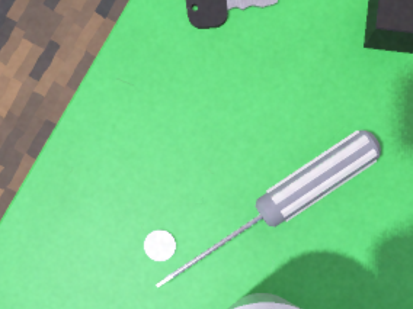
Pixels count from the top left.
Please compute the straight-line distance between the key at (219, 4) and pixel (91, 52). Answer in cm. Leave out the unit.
70.3
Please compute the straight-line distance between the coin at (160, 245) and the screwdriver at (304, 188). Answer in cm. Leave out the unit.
9.1
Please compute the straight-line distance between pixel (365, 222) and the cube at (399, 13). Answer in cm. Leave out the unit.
11.7
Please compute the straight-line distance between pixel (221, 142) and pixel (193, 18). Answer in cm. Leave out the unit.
7.4
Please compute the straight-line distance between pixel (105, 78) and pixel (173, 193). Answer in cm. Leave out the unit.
7.8
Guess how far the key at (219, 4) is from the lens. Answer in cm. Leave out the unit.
29.7
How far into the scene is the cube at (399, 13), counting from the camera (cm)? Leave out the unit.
25.9
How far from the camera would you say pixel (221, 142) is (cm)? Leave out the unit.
28.9
